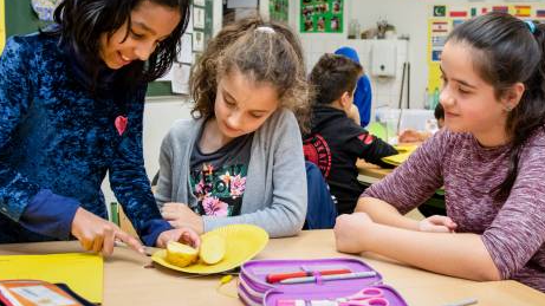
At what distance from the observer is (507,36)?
125 cm

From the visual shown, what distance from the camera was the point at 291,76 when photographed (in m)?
1.54

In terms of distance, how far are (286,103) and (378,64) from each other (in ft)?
17.9

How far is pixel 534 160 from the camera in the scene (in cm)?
119

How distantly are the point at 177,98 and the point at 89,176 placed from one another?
298 cm

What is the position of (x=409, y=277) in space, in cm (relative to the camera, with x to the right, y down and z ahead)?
(26, 23, 112)

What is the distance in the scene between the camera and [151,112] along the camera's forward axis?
13.3ft

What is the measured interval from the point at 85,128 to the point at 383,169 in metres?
1.77

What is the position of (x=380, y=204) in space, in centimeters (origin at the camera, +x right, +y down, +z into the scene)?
(27, 13, 152)

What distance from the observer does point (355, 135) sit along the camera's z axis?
9.00 feet

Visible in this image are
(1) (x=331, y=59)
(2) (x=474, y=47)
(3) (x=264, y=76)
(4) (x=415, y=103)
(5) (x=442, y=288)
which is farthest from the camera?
(4) (x=415, y=103)

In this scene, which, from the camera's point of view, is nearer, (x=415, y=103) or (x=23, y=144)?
(x=23, y=144)

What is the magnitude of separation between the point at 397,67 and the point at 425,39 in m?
0.52

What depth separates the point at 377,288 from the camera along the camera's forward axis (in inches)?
39.2

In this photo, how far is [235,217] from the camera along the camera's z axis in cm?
143

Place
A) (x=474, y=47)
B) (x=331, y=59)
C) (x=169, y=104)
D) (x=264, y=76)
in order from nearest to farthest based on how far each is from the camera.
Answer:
(x=474, y=47) < (x=264, y=76) < (x=331, y=59) < (x=169, y=104)

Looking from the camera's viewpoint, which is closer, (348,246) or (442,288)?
(442,288)

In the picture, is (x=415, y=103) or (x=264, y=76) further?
(x=415, y=103)

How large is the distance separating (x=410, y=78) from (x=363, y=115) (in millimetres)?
2481

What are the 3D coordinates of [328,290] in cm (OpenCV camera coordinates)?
(9, 23, 101)

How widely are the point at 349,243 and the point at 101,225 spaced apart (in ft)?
1.61

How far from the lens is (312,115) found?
2.69 m

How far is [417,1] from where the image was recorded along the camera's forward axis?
7036 millimetres
